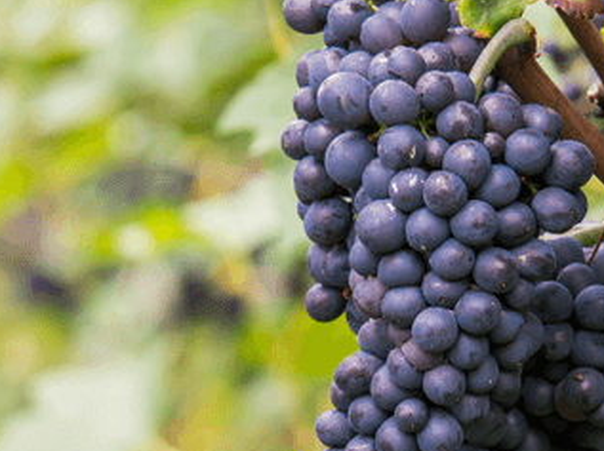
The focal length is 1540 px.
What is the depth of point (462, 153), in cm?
39.7
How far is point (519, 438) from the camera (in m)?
0.426
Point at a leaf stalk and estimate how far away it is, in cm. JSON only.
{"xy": [500, 50], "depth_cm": 41.5}
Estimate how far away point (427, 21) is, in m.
0.411
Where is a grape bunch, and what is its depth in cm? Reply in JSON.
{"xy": [420, 286], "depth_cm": 40.7}
